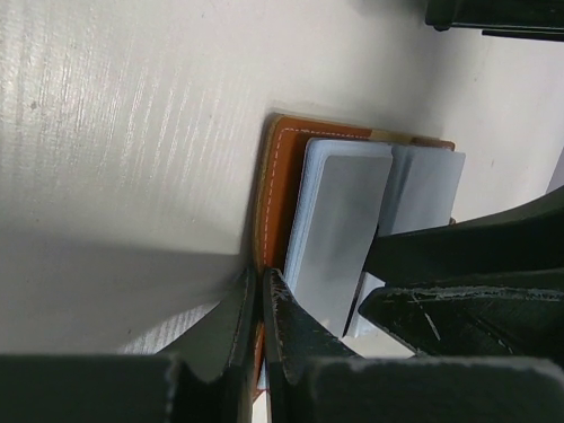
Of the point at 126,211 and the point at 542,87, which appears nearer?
the point at 126,211

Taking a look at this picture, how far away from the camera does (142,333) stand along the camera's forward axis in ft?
0.391

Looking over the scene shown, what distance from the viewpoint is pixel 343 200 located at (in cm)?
15.9

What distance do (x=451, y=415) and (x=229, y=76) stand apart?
101 mm

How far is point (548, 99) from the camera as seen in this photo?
448mm

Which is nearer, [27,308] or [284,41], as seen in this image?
[27,308]

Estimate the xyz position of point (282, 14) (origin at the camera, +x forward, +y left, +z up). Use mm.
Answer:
(121, 0, 55)

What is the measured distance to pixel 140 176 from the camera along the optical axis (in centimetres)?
10.3

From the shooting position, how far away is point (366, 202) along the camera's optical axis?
0.567 feet

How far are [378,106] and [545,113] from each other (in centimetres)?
36.6

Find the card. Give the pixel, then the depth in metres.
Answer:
(334, 230), 0.162 metres

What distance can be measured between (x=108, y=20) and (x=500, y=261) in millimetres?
170

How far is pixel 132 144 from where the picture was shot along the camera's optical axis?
0.098 m

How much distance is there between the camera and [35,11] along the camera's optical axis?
2.95 inches

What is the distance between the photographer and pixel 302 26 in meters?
0.130

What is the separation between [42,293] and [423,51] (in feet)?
0.593

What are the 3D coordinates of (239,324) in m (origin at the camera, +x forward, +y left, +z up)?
(0.092, 0.009, -0.024)

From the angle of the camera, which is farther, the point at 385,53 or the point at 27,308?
the point at 385,53
